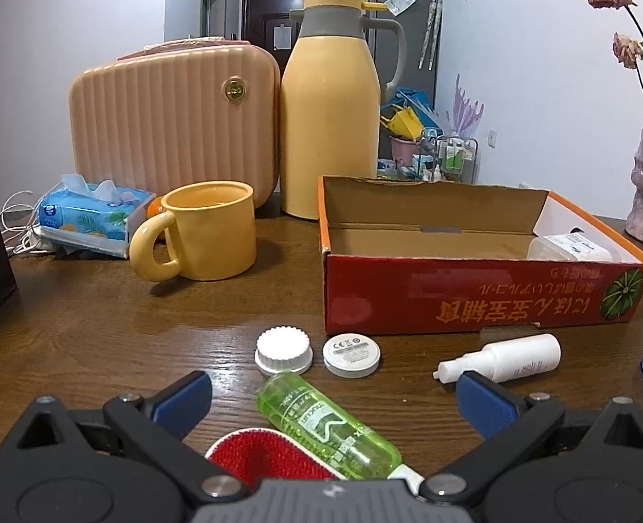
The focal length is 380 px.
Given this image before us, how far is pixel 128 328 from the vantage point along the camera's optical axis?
0.302 meters

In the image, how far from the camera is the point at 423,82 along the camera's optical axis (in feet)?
9.073

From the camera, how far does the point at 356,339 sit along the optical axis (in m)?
0.280

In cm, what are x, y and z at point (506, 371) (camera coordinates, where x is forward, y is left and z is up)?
(23.5, -12.7, -7.5)

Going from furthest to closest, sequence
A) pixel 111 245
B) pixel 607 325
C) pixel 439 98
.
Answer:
pixel 439 98
pixel 111 245
pixel 607 325

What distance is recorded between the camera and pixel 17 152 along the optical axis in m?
2.490

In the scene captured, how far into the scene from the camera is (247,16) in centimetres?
398.9

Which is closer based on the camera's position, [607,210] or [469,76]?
[607,210]

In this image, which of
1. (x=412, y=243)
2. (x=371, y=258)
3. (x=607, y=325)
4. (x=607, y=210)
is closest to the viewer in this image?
(x=371, y=258)

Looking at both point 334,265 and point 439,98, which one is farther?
point 439,98

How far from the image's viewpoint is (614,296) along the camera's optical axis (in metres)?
0.291

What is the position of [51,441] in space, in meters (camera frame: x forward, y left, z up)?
(0.074, 0.072, -0.046)

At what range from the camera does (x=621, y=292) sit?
28.8 cm

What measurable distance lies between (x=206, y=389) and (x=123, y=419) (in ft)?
0.173

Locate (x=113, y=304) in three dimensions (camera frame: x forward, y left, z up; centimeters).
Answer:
(33.3, 20.2, -4.0)

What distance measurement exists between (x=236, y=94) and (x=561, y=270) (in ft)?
1.363

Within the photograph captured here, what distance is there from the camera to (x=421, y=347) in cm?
28.7

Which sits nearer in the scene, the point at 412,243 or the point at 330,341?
the point at 330,341

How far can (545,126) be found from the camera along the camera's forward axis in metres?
1.267

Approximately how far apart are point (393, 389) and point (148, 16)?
2.916 meters

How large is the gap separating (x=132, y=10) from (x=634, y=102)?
2938 mm

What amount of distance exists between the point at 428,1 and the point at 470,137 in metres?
1.380

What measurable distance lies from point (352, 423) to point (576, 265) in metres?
0.229
